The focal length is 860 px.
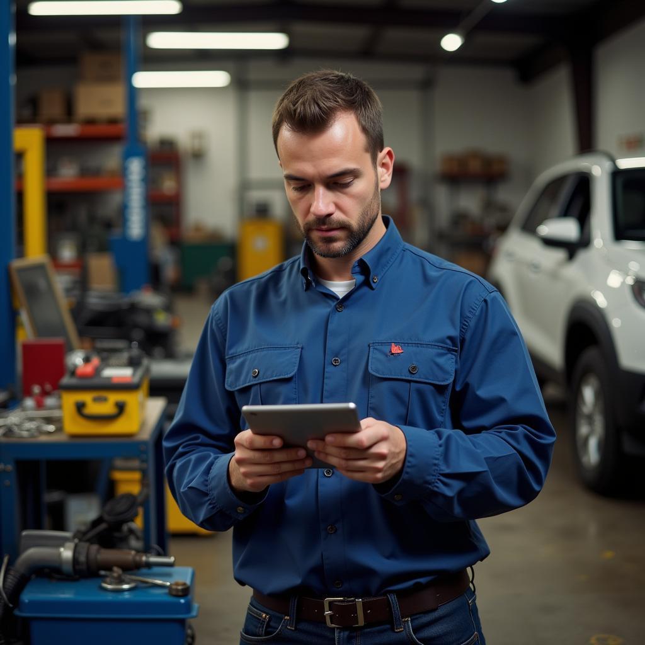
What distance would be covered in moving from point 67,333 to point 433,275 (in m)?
2.57

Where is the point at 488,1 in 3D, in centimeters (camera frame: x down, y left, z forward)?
(-353, -182, 949)

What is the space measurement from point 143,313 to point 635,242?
3.05 m

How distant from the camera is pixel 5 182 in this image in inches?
127

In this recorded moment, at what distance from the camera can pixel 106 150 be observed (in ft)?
51.3

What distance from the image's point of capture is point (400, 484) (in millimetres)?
1319

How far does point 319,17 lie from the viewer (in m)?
12.1

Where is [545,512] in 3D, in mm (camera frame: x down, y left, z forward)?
(941, -1106, 4277)

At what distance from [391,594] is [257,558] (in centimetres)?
24

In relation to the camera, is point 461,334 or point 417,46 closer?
point 461,334

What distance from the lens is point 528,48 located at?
14.8 m

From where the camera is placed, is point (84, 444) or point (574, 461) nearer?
point (84, 444)

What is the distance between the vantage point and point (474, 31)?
12.4 m

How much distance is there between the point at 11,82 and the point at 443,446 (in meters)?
2.59

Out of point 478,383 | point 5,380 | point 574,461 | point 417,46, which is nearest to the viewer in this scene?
point 478,383

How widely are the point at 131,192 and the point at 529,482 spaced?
7085 mm

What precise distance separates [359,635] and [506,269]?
459 cm

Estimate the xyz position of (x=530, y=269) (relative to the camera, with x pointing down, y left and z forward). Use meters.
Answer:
(-0.32, -1.26, 5.25)

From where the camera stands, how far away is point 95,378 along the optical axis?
8.93 ft

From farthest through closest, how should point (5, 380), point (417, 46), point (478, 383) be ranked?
point (417, 46) → point (5, 380) → point (478, 383)

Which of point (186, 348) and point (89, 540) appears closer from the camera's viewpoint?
point (89, 540)

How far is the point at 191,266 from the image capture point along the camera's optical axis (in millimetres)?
15117

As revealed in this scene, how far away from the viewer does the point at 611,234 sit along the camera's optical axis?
13.9 ft
